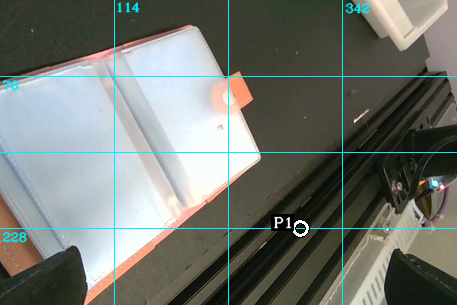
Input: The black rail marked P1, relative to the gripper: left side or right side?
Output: right
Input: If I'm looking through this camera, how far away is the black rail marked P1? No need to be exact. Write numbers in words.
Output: two hundred seventy-three millimetres
